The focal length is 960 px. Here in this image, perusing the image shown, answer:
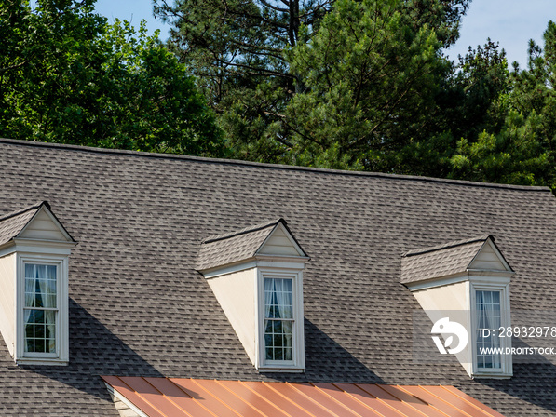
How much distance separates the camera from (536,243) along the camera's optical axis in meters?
23.2

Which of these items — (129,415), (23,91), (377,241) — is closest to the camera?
(129,415)

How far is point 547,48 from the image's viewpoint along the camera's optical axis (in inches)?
1881

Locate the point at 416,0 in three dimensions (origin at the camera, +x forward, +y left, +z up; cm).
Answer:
(5151, -741, 1112)

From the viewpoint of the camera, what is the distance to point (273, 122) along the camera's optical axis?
4538 cm

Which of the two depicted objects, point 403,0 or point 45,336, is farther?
point 403,0

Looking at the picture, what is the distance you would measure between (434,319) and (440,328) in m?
0.26

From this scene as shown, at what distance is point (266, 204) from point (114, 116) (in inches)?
683

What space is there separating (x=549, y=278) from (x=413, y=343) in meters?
4.86

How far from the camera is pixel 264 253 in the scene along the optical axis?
17.0 m

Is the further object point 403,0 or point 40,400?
point 403,0

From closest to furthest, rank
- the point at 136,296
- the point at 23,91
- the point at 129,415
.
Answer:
the point at 129,415
the point at 136,296
the point at 23,91

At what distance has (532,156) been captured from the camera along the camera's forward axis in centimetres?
4184

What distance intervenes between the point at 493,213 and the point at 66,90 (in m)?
19.5

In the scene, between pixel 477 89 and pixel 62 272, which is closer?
pixel 62 272

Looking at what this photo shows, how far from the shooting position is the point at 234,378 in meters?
16.3

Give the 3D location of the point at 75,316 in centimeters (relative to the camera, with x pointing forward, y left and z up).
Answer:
(1595, 336, -180)

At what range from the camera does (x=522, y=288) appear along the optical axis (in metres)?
21.4

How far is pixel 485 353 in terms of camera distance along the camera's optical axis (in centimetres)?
1912

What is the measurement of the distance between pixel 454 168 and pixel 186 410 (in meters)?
28.2

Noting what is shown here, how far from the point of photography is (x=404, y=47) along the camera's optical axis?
41.7m

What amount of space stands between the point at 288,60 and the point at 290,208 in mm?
23817

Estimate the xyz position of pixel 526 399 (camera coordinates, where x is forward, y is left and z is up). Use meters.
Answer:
(18.64, -4.80, -3.70)
